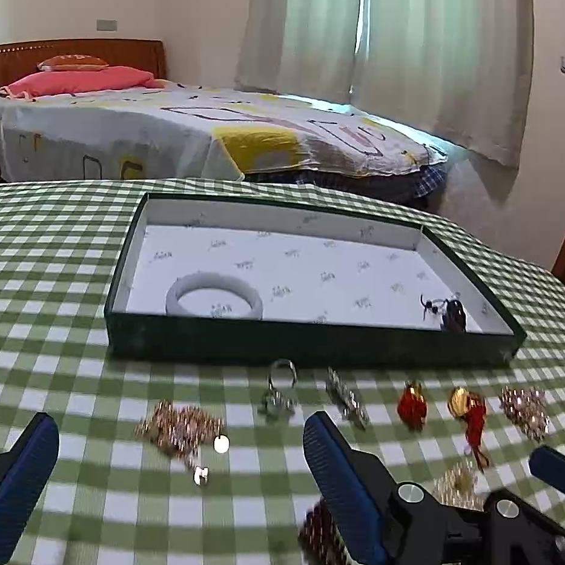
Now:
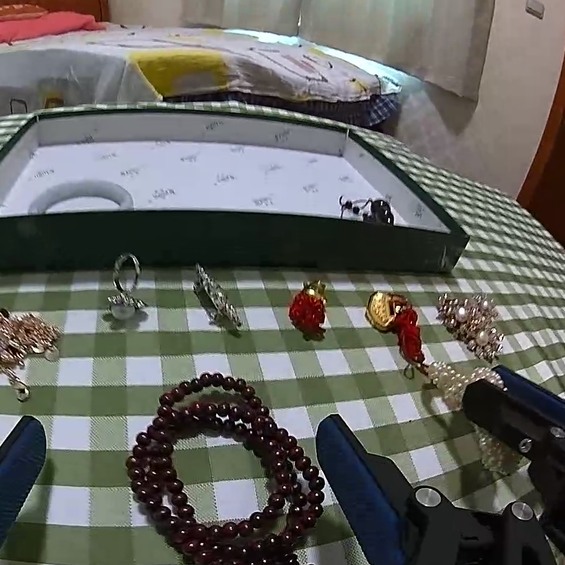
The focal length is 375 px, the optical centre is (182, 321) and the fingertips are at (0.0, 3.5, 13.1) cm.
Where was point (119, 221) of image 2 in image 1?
[270, 330]
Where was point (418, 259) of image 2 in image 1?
[486, 356]
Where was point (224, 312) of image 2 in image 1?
[355, 411]
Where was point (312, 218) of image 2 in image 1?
[414, 331]
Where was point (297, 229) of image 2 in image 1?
[401, 339]
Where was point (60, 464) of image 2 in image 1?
[242, 537]
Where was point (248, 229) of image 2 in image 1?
[366, 339]
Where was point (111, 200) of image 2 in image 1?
[238, 296]
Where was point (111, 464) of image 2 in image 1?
[284, 536]
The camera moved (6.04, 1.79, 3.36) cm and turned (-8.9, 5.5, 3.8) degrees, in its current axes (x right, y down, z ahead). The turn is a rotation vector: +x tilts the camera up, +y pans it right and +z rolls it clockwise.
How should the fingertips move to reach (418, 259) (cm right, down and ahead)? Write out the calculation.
Match in image 1: (486, 356)
Lens distortion: too large to triangulate
Depth by eye ≈ 20.9 cm
Right of the camera ≈ 15.5 cm
Down from the camera ≈ -4.1 cm
Offset = (right, down, depth) - fingertips = (15.5, -4.1, 20.9) - (0.0, 3.5, 13.1) = (15.5, -7.6, 7.8) cm
Is that point where the fingertips would close? no
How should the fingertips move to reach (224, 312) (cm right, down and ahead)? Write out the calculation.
Match in image 1: (355, 411)
Lens distortion: too large to triangulate
Depth by eye ≈ 17.1 cm
Right of the camera = (x - centre x) * depth / focal length = (224 - 182) * 17.1 / 375 = 1.9 cm
Down from the camera = (y - centre y) * depth / focal length = (312 - 321) * 17.1 / 375 = -0.4 cm
Offset = (right, down, depth) - fingertips = (1.9, -0.4, 17.1) - (0.0, 3.5, 13.1) = (1.9, -3.9, 4.0) cm
Is that point where the fingertips would close? no
